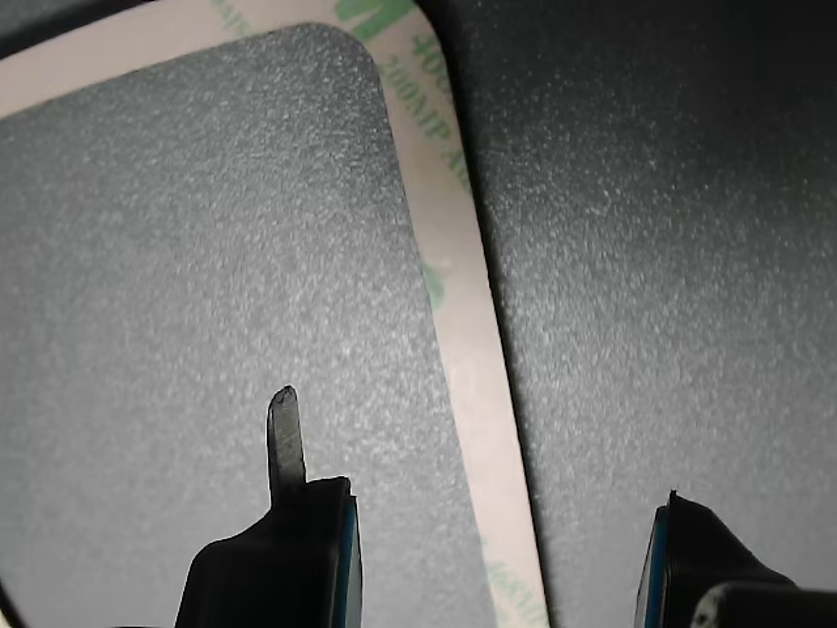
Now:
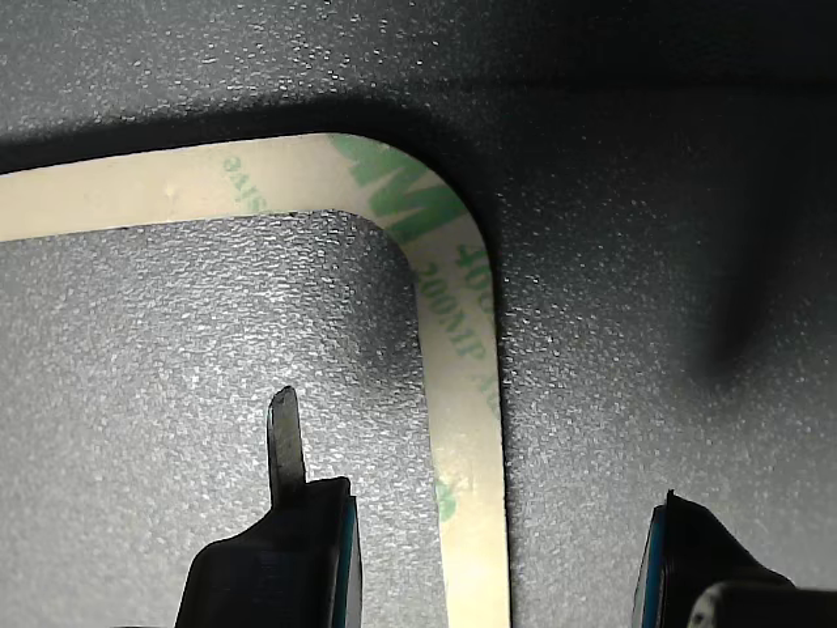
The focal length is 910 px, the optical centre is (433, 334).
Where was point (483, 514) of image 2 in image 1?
[474, 292]
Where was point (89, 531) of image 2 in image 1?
[122, 377]
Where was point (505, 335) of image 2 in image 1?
[468, 117]
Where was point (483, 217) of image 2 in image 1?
[432, 13]
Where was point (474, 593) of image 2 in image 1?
[480, 383]
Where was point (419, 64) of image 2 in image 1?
out of view
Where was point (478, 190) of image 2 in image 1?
out of view
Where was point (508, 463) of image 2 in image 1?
[491, 241]
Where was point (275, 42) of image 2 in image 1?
out of view
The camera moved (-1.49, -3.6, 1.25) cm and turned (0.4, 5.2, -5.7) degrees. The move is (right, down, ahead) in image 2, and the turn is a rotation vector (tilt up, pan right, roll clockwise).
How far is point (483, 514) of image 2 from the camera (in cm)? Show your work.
In image 1: (474, 292)
Lens distortion: small
Without the rotation = (474, 292) rotated by (-0.4, -5.2, 5.7) degrees = (395, 299)
Parallax in y = 299 - 514 = -215 px
Pixels from centre = 299 - 334 = -35 px
Depth = (focal length * move down - pixels from centre * move ahead) / parallax = (910 * (-3.6) - (-35) * 1.25) / (-215) = (-3276 - (-43.75)) / (-215) = -3232.25 / (-215) = 15.0 cm
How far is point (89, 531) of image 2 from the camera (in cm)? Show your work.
In image 1: (122, 377)
Lens distortion: too large to triangulate
Estimated depth: about 16.1 cm
